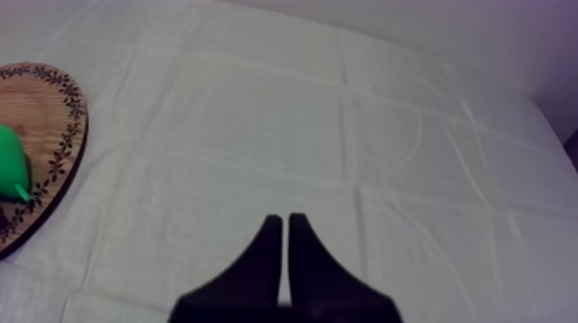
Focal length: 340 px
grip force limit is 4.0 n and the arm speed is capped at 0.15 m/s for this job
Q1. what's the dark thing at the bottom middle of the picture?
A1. the robot's gripper fingers

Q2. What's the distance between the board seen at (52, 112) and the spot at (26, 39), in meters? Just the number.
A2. 0.248

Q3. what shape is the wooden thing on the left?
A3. it looks round, with part of it cut off by the edge of the picture.

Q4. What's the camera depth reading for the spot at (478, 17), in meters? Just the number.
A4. 0.563

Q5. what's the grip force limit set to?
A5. 4.0 n

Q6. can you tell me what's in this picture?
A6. a dark gripper points over a table with a creased white cloth, and at the left edge there's a wooden board with a leafy border and a green object on it.

